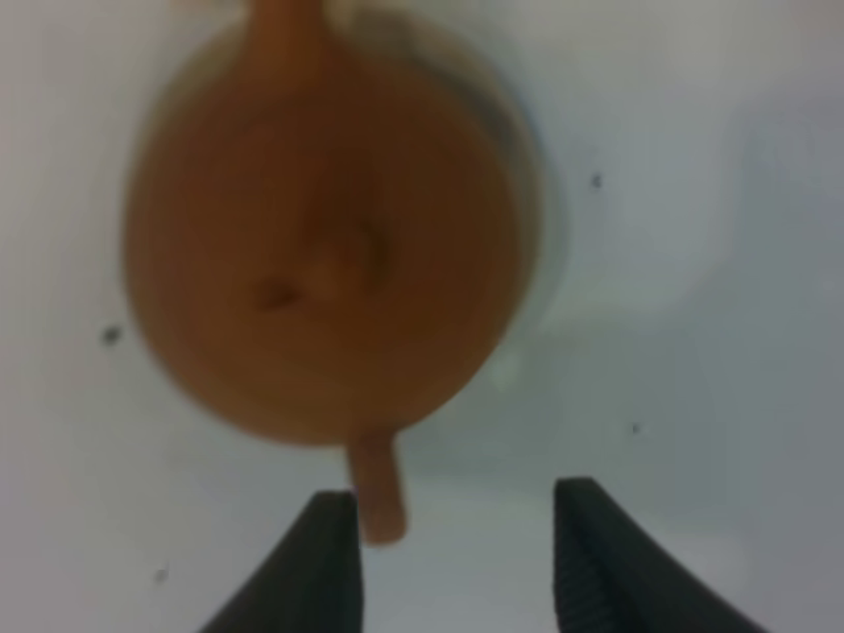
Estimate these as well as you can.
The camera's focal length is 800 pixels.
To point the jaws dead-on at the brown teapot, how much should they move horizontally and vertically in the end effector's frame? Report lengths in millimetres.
left 21 mm and up 23 mm
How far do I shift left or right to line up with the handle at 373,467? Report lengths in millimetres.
left 12 mm
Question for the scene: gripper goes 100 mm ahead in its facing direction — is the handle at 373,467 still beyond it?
no
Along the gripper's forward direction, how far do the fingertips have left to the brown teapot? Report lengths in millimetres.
55 mm
